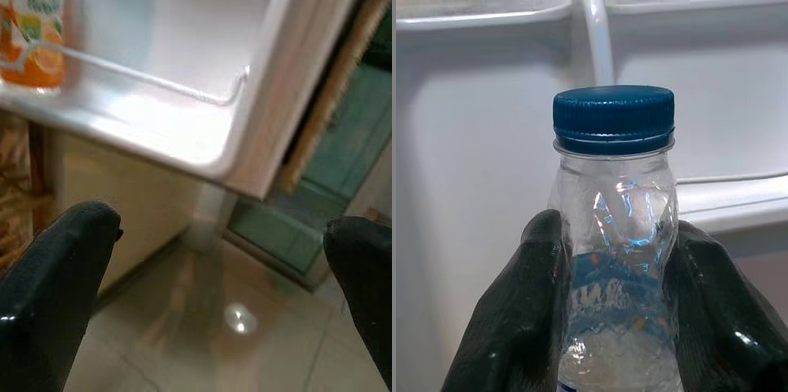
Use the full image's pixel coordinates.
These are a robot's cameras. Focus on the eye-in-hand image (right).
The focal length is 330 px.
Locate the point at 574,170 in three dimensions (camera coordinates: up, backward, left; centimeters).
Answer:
(0.6, -8.1, 0.4)

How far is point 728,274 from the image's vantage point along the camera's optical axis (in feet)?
0.221

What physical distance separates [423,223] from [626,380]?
0.521 ft

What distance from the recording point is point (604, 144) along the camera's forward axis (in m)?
0.072

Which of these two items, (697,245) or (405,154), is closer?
(697,245)

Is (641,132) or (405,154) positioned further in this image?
(405,154)

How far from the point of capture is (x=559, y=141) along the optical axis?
0.080 m

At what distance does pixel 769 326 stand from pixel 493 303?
50 mm

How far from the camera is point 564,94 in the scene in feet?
0.263

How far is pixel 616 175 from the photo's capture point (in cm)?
7.8

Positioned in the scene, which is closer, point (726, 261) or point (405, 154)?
point (726, 261)

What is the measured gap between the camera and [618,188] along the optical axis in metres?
0.080

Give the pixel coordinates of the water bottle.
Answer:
(616, 246)

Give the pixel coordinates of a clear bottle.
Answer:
(616, 269)

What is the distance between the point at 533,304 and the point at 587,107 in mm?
41

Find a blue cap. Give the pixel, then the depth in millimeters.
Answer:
(612, 119), 70 millimeters

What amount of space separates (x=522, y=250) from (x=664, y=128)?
0.043 metres

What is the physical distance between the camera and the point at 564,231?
0.280ft

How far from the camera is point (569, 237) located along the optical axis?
0.279 ft

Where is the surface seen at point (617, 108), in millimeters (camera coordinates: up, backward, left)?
(18, -69, -5)
